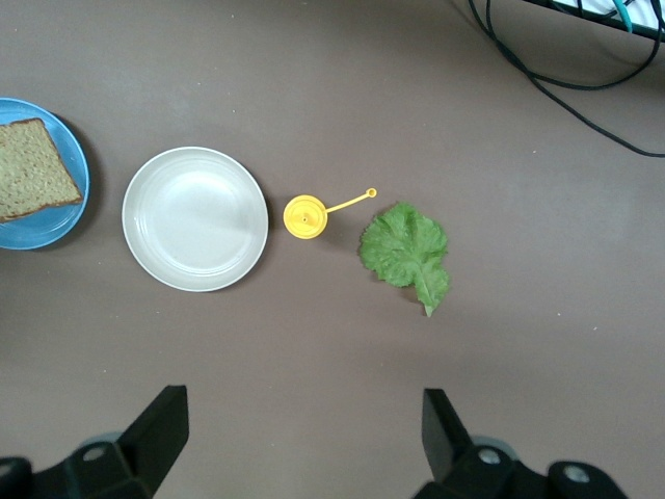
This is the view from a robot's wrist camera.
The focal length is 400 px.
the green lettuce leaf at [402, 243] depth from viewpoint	57.7 cm
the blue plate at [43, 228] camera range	55.7 cm
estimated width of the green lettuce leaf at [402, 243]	14.4 cm
